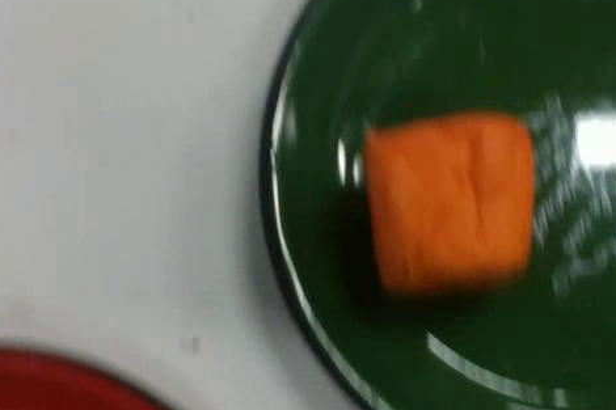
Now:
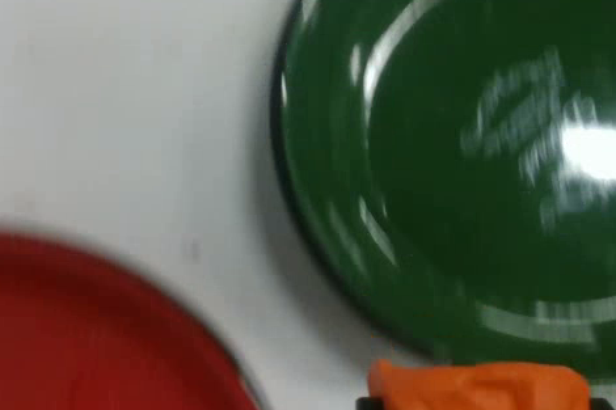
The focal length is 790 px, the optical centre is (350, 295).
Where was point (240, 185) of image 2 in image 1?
[238, 274]
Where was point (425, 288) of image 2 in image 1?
[434, 374]
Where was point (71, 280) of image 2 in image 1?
[70, 392]
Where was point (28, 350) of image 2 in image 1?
out of view
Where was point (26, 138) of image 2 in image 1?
[19, 240]
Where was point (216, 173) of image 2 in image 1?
[213, 263]
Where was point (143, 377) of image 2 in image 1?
out of view
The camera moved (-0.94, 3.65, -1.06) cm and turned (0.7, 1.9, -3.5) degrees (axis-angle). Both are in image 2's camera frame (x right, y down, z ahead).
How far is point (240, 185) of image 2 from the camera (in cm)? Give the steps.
In image 1: (238, 274)
Lens distortion: small
Without the rotation = (238, 274) rotated by (-0.7, -1.9, 3.5) degrees = (212, 276)
Parallax in y = 276 - 185 = 91 px
Pixels from centre = 276 - 295 = -19 px
Depth = (focal length × move down - pixels from centre × move ahead) / parallax = (790 × 3.65 - (-19) × (-1.06)) / 91 = (2883.5 - 20.14) / 91 = 2863.36 / 91 = 31.5 cm
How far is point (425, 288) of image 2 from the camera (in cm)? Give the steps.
In image 1: (434, 374)
Lens distortion: small
Without the rotation = (434, 374) rotated by (-0.7, -1.9, 3.5) degrees = (402, 388)
Parallax in y = 388 - 288 = 100 px
Pixels from centre = 388 - 295 = 93 px
Depth = (focal length × move down - pixels from centre × move ahead) / parallax = (790 × 3.65 - 93 × (-1.06)) / 100 = (2883.5 - (-98.58)) / 100 = 2982.08 / 100 = 29.8 cm
